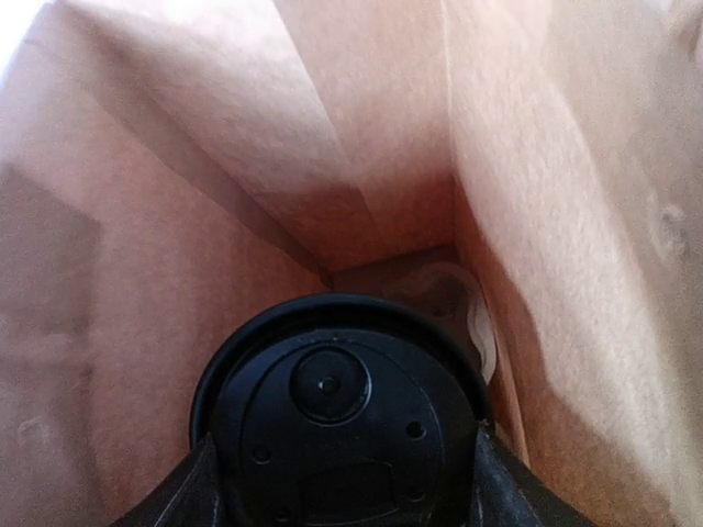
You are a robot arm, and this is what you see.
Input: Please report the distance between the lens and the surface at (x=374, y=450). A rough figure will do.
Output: 3 inches from the camera.
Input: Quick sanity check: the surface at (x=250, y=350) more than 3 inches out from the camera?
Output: Yes.
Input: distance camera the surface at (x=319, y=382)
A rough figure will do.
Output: Around 3 inches.
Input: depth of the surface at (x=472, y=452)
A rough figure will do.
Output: It's 3 inches away.
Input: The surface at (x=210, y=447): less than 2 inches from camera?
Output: No.
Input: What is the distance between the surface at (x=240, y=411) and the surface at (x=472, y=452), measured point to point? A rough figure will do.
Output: It's about 2 inches.
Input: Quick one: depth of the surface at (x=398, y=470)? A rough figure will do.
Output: The surface at (x=398, y=470) sits about 3 inches away.
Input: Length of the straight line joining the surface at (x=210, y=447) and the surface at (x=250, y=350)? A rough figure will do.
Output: Just about 1 inch.
